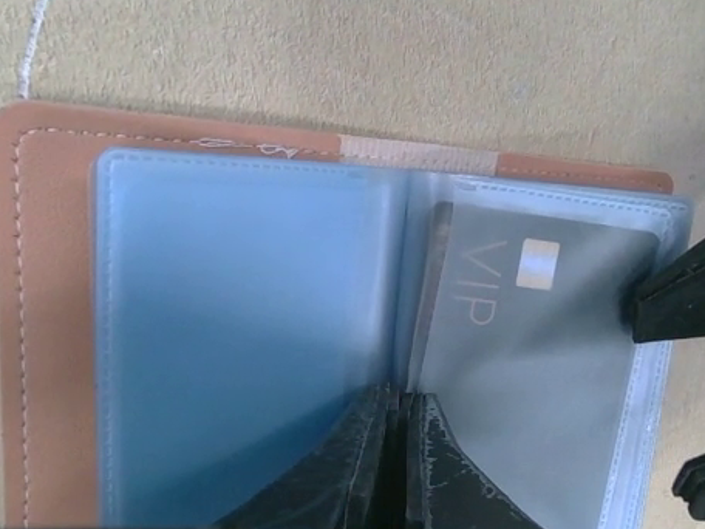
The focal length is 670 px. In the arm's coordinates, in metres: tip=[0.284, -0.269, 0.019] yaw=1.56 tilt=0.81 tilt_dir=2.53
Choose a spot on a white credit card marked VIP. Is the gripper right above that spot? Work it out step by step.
White credit card marked VIP: pixel (478, 280)
Spot straight below the gripper: (379, 389)
Error right in the picture ≈ 0.016 m
Error up in the picture ≈ 0.028 m
Picture right, in the arm's axes = (cos(yaw), sin(yaw)) = (cos(1.56), sin(1.56)) = (0.011, 1.000)
Picture up, in the arm's axes = (-sin(yaw), cos(yaw)) = (-1.000, 0.011)
Move = error right * picture right + error up * picture up = 0.016 * (0.011, 1.000) + 0.028 * (-1.000, 0.011) = (-0.028, 0.016) m
Goal = tip + move = (0.284, -0.269) + (-0.028, 0.016) = (0.256, -0.253) m
Distance to move = sqrt((-0.028)^2 + 0.016^2) = 0.032 m
Lined up (within 0.02 m)? 0.032 >= 0.02, so no
